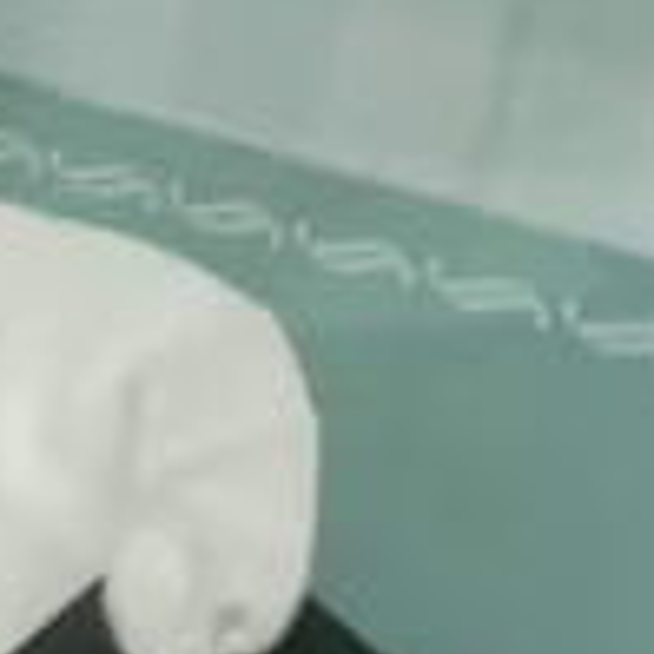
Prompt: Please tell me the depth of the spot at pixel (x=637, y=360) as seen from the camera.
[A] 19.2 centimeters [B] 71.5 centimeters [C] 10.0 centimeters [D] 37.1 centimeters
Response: D

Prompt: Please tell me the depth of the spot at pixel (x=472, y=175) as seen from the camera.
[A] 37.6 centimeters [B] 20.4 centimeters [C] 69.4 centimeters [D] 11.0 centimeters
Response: A

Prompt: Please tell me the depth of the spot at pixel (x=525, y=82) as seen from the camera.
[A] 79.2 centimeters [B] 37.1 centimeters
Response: B

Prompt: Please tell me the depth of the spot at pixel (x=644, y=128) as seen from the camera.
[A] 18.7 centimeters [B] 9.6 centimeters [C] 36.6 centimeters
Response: C

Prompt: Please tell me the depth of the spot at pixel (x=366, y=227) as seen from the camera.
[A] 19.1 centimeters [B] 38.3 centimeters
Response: B

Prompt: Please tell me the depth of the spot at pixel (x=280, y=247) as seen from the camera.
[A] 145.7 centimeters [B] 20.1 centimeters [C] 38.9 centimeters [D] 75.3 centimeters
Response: C

